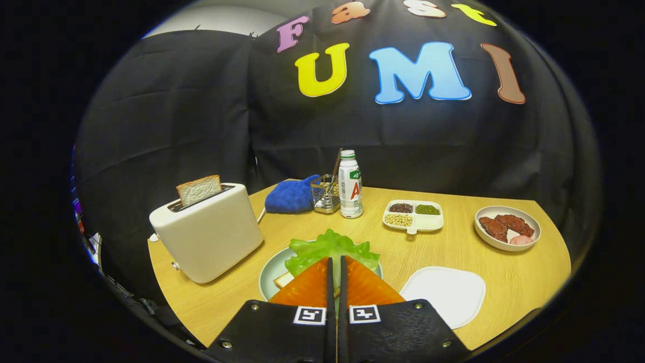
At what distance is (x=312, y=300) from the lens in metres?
0.077

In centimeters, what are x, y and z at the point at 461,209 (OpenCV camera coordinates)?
(41.8, 9.5, 42.6)

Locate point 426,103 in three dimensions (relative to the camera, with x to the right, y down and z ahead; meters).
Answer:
(0.345, -0.312, 0.494)

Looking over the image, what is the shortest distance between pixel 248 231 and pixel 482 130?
76.4cm

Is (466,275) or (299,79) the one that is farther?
(299,79)

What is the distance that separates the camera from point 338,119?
72.2cm

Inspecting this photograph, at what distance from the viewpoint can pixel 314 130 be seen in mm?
807

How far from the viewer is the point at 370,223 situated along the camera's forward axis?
45.2 cm

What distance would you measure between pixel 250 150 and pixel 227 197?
93.5 cm

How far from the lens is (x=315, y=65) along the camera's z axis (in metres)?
0.702

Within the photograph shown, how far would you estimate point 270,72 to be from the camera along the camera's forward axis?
0.874m

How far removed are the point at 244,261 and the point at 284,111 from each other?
82.3 centimetres

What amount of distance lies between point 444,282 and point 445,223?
0.222 m

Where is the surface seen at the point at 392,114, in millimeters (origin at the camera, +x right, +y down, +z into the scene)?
(247, -284, 583)

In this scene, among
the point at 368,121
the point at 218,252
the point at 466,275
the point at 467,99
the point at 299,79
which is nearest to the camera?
the point at 466,275

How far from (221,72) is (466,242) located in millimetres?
1501

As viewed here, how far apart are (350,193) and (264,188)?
84.4 cm

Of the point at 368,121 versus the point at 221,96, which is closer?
the point at 368,121

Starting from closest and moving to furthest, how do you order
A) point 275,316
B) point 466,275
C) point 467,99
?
point 275,316 < point 466,275 < point 467,99

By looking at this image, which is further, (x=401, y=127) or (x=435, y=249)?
(x=401, y=127)

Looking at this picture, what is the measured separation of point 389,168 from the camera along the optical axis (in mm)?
654

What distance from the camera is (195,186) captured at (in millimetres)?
311

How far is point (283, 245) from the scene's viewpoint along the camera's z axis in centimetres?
39.5
